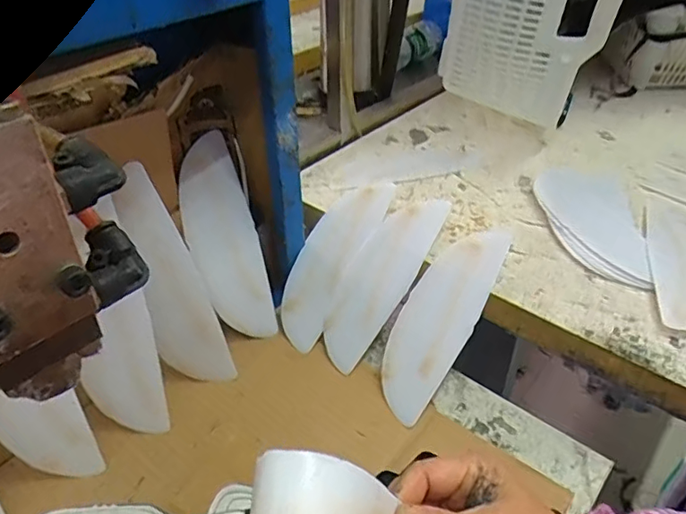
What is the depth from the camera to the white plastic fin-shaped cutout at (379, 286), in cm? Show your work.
Edges: (443, 200), (331, 362)
Real size across the view ~ 21.4 cm
Size in pixels = sqrt((443 - 331)**2 + (362 - 200)**2) = 197 px
Focal length ~ 560 px
Depth = focal length * real size / size in pixels = 560 * 21.4 / 197 = 60.8 cm
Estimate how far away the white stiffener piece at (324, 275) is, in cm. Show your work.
Edges: (385, 182), (295, 349)
Real size across the view ~ 21.5 cm
Size in pixels = sqrt((385 - 295)**2 + (349 - 182)**2) = 190 px
Depth = focal length * real size / size in pixels = 560 * 21.5 / 190 = 63.4 cm
